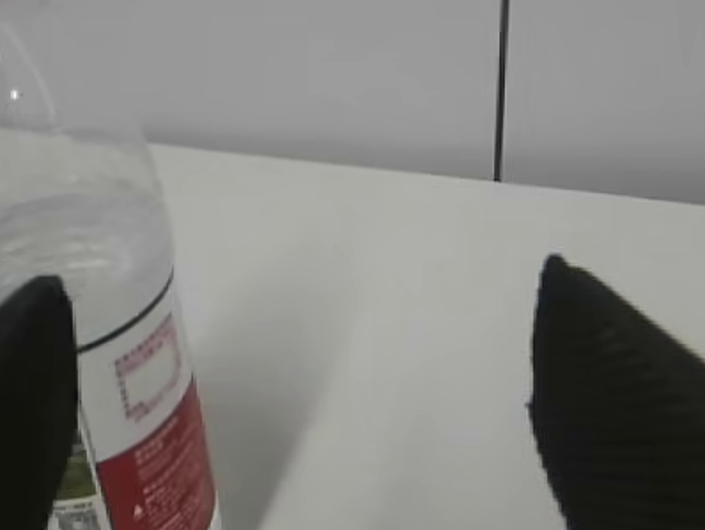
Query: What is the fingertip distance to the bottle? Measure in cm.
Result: 9.6 centimeters.
